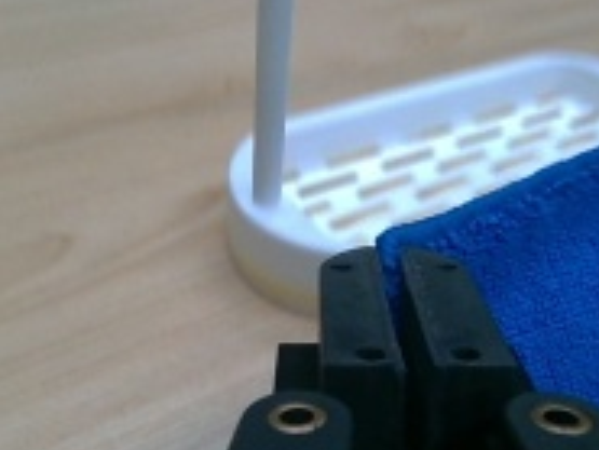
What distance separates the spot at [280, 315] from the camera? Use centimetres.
Its depth is about 19.1 cm.

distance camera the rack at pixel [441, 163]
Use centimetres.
Estimated at 22.9 cm.

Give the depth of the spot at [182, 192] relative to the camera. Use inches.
Estimated at 9.0 in.

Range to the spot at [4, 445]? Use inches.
6.1 in or so.

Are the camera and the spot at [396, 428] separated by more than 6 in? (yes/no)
no

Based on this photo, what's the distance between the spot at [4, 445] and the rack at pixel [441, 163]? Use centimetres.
Close to 15.1 cm.

